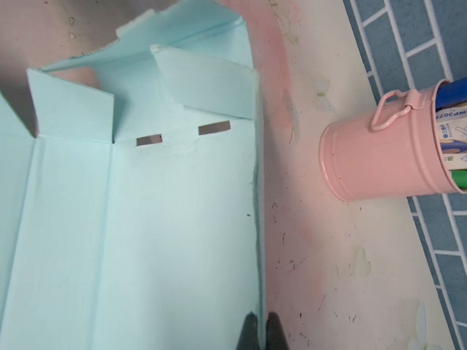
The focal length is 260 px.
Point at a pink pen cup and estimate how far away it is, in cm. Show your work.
Location: (380, 154)
Edge pixels: (319, 164), (438, 139)
Span in the image = sqrt((438 - 319)**2 + (164 - 139)**2) = 122 px
Actual span ~ 11.3 cm
Depth = focal length * actual span / span in the image = 260 * 11.3 / 122 = 24.1 cm
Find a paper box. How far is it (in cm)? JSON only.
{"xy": [75, 276], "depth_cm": 14.5}
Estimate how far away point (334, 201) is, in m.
0.303
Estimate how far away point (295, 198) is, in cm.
26.7
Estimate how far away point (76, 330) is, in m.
0.141
